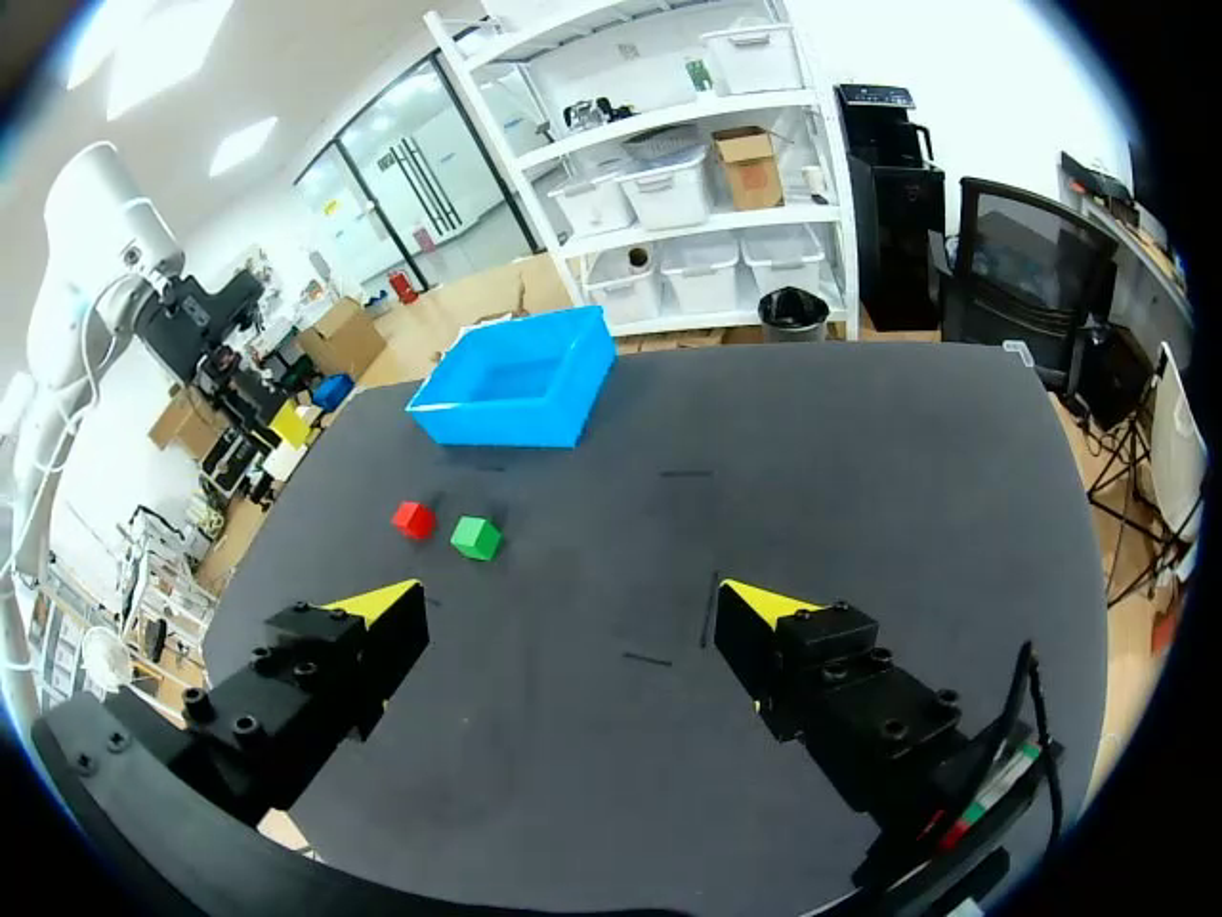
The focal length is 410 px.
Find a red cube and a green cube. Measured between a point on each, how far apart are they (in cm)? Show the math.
Red cube: at (413, 520), depth ≈ 40.1 cm
Green cube: at (478, 539), depth ≈ 34.6 cm
Gap in the image plane ≈ 8.9 cm
Depth gap = 40.1 − 34.6 = 5.5 cm
Distance = √(gap in the image plane² + depth gap²) = √(8.9² + 5.5²) = 10.5 cm
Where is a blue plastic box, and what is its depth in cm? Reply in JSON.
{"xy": [520, 381], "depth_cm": 54.4}
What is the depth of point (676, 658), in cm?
24.2
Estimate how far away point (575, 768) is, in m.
0.207
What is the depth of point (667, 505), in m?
0.329
